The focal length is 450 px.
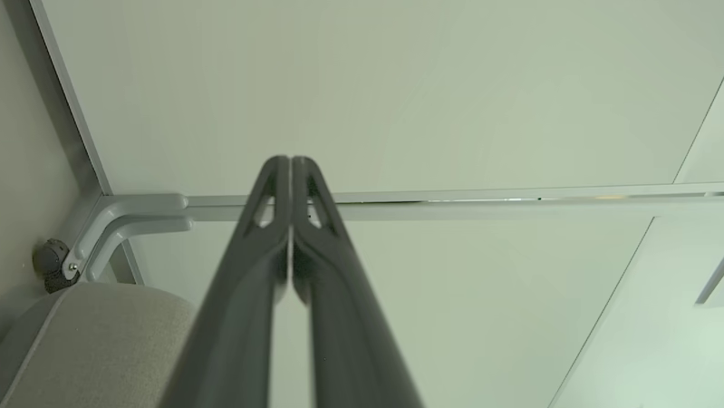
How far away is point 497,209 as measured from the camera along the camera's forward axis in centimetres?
102.3

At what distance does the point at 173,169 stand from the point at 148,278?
385 millimetres

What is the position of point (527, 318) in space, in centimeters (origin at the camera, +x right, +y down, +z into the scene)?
(43.4, 29.7, 131.6)

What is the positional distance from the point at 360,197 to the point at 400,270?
0.271 meters

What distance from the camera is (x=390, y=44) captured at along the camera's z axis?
72.9 cm

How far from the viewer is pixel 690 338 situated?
1.464 m

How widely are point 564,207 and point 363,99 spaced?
1.681 ft

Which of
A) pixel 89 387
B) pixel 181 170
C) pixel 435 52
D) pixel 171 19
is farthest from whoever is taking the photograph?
pixel 181 170

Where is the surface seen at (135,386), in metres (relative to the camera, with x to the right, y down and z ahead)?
(-0.293, 0.241, 0.564)

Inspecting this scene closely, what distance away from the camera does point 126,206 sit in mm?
895

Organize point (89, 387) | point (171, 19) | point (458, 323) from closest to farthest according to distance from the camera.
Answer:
1. point (89, 387)
2. point (171, 19)
3. point (458, 323)

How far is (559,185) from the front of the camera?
3.206 ft

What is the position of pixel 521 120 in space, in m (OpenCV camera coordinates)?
(0.290, -0.157, 0.858)

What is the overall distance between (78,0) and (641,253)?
4.301 feet

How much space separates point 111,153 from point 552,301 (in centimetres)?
113.2

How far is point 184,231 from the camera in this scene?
978mm

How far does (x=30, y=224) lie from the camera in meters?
0.720

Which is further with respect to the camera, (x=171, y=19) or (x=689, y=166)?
(x=689, y=166)

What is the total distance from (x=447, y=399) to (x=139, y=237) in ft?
3.702

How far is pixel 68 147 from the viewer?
32.48 inches

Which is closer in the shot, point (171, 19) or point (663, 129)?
point (171, 19)

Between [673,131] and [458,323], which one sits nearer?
[673,131]

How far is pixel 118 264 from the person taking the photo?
0.994 m
